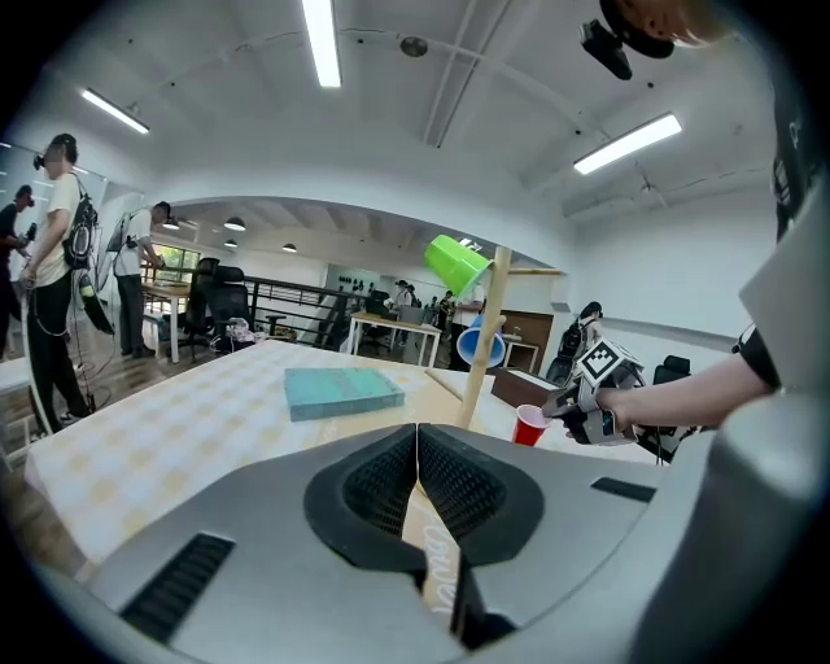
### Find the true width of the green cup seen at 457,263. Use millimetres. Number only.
51

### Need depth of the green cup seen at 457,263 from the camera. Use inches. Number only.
9.2

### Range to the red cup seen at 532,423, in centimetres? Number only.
35.3

